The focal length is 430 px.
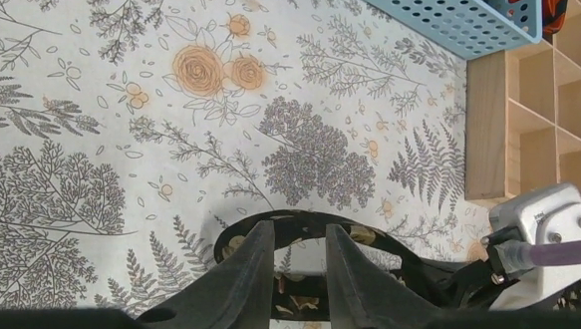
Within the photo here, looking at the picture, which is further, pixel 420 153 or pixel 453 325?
pixel 420 153

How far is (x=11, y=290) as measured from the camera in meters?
0.242

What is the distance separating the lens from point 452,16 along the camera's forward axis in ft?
1.406

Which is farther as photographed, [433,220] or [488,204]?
[488,204]

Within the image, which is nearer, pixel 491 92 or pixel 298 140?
pixel 298 140

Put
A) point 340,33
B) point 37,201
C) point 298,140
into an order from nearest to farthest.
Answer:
1. point 37,201
2. point 298,140
3. point 340,33

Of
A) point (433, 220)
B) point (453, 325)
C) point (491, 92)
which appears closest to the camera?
point (453, 325)

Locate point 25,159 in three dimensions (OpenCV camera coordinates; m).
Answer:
(-0.155, -0.003, 0.255)

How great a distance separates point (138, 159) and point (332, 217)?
15.4 cm

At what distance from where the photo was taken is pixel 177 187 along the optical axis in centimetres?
30.1

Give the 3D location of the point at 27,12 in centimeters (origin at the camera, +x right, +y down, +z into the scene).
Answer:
(-16.0, -9.2, 26.8)

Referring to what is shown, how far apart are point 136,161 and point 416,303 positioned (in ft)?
0.811

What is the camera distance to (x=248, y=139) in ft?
1.109

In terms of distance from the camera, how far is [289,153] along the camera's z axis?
14.03 inches

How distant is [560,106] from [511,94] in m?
0.128

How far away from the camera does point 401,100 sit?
0.442 metres

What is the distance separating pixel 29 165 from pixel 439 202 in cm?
37.3

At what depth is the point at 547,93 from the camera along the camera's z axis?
535mm

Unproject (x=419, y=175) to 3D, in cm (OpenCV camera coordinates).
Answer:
(13.4, 1.2, 44.0)

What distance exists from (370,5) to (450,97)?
0.473 feet

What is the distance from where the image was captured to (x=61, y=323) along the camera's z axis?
0.033 m

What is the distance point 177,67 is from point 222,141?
0.062 meters

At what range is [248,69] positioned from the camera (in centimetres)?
34.8
